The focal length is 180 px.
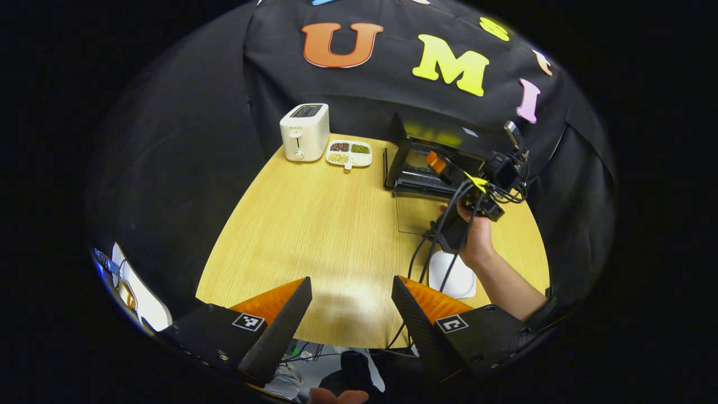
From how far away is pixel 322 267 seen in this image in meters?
0.333

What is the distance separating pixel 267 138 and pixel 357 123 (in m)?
0.427

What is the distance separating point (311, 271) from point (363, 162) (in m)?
0.399

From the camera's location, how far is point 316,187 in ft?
1.559

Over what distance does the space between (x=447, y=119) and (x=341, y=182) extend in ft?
1.976

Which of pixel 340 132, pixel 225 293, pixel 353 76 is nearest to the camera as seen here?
pixel 225 293

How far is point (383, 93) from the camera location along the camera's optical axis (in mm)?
587

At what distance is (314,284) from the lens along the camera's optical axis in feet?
1.007

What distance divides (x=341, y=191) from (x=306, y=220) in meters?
0.136

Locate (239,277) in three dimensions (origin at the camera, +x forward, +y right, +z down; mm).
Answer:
(280, -242, 166)

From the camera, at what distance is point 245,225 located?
362 millimetres

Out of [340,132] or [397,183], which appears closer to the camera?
[397,183]

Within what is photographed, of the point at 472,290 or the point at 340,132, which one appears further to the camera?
the point at 340,132

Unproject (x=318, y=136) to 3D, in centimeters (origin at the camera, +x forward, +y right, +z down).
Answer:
(47.8, -11.3, -22.9)

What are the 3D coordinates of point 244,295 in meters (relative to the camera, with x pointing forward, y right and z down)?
(0.257, -0.221, 0.200)

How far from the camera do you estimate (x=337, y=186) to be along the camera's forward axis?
48.9 cm

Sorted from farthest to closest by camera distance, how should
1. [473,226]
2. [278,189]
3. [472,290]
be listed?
[278,189] > [472,290] > [473,226]

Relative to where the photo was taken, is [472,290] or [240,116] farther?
[240,116]

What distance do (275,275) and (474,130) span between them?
3.268 feet

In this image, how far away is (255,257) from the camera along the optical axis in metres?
0.317

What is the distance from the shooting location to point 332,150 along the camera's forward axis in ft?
1.890

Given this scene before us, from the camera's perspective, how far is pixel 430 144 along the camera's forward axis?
36.7 centimetres
